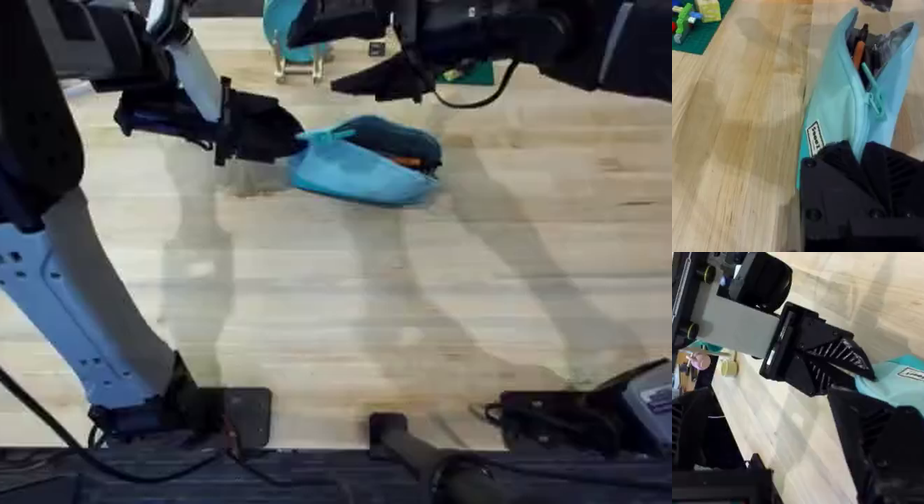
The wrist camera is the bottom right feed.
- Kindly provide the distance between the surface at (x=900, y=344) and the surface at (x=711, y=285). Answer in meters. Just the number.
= 0.250
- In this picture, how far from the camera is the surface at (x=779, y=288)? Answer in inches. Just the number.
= 14.2
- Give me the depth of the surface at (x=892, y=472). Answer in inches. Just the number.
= 4.2
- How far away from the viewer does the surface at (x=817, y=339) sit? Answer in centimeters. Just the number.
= 30.4
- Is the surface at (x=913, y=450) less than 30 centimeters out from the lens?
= Yes.
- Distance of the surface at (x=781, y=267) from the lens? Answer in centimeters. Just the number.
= 35.6
